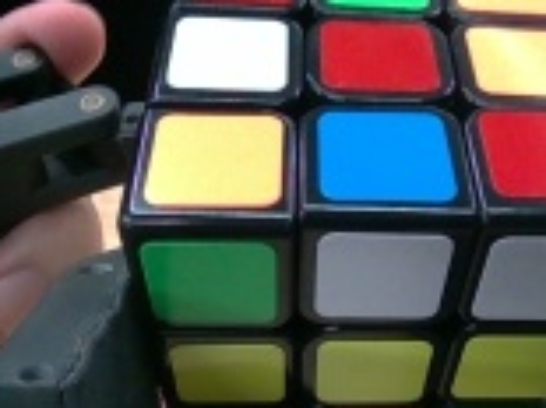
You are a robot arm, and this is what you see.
Query: Depth estimate for the cube at <378, 184>, please.
a. 3.6cm
b. 16.8cm
c. 7.7cm
Result: c
Query: depth from camera for point <311, 145>
a. 8.0cm
b. 17.2cm
c. 1.7cm
d. 3.7cm
Result: a
Query: Point <265, 36> is less than 20cm from camera, true?
a. Yes
b. No
Result: a
